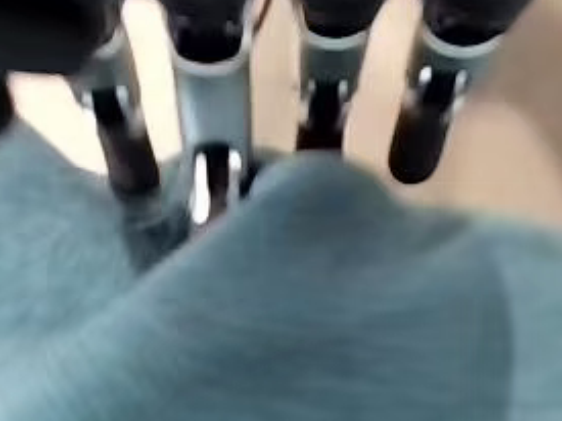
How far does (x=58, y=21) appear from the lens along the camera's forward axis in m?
0.060

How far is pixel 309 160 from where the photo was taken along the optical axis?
0.411 ft

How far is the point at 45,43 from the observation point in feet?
0.199

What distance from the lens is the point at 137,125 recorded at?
137 mm

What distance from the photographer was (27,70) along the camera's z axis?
0.062 m

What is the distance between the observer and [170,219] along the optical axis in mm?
147

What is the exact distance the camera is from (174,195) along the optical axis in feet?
0.493
